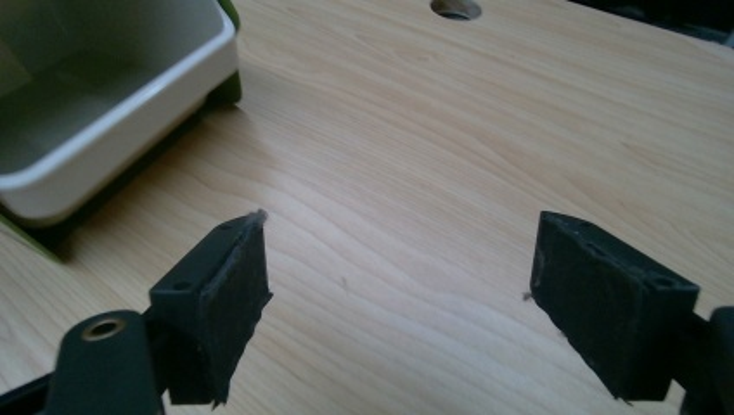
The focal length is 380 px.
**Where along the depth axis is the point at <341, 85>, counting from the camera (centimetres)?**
27.7 cm

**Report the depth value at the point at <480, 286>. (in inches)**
7.4 in

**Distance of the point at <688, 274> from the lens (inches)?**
7.8 in

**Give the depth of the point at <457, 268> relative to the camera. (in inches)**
7.6 in

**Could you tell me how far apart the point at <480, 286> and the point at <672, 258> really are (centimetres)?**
11.2 cm

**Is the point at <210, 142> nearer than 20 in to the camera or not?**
yes

